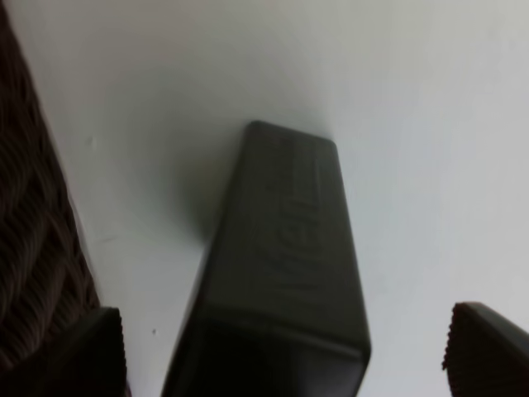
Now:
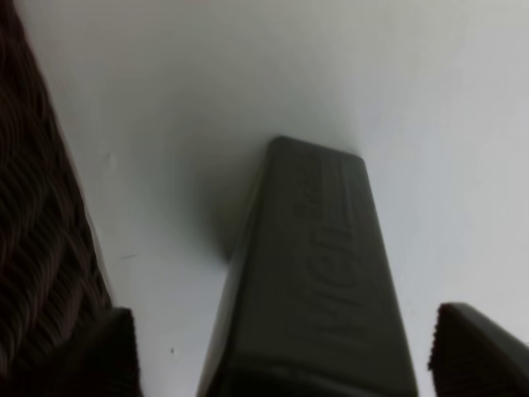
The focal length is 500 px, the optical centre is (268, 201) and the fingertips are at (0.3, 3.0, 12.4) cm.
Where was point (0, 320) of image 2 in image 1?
out of view
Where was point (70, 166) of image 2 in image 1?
[53, 150]
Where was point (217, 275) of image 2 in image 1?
[194, 253]
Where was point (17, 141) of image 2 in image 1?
[2, 124]
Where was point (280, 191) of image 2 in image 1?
[253, 169]
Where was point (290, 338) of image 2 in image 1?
[255, 293]
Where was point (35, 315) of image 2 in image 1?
[20, 288]
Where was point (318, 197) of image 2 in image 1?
[289, 175]
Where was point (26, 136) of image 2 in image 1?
[10, 118]
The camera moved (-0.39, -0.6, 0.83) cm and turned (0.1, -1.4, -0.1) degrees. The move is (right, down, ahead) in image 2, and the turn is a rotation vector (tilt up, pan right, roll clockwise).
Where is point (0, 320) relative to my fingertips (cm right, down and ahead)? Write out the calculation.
In image 1: out of view, so can't triangulate
Estimated depth ≈ 12.7 cm
Right of the camera = (x − centre x) × depth / focal length = (0 − 268) × 12.7 / 500 = -6.8 cm
Down from the camera = (y − centre y) × depth / focal length = (320 − 201) × 12.7 / 500 = 3.0 cm
Offset = (right, down, depth) − fingertips = (-6.8, 3.0, 12.7) − (0.3, 3.0, 12.4) = (-7.1, 0.0, 0.3) cm
Would the fingertips close on that exact spot? no
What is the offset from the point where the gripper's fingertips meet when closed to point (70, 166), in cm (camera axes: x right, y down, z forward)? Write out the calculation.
In image 1: (53, 150)
Lens distortion: small
Corrected for the turn = (53, 150) rotated by (-0.1, 1.4, 0.1) degrees = (67, 151)
Shift in y = 151 − 166 = -15 px
Pixels from centre = 151 − 201 = -50 px
Depth = (focal length × move down − pixels from centre × move ahead) / shift = (500 × (-0.6) − (-50) × 0.83) / (-15) = (-300 − (-41.5)) / (-15) = -258.5 / (-15) = 17.2 cm
Right of the camera = (x − centre x) × depth / focal length = (70 − 268) × 17.2 / 500 = -6.8 cm
Down from the camera = (y − centre y) × depth / focal length = (166 − 201) × 17.2 / 500 = -1.2 cm
Offset = (right, down, depth) − fingertips = (-6.8, -1.2, 17.2) − (0.3, 3.0, 12.4) = (-7.1, -4.2, 4.8) cm
Would the fingertips close on that exact spot? no
